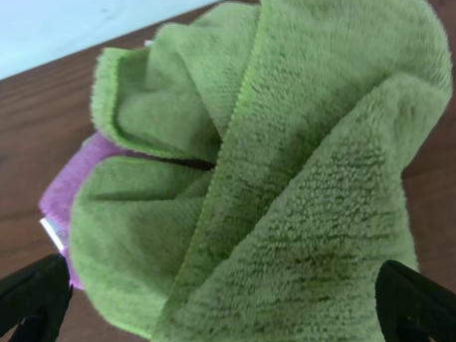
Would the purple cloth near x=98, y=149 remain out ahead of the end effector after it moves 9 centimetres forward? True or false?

false

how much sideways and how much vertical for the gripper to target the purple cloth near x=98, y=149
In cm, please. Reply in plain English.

The end effector points straight at the purple cloth near x=98, y=149 after shifting 5.6 centimetres to the left and 1.7 centimetres up.

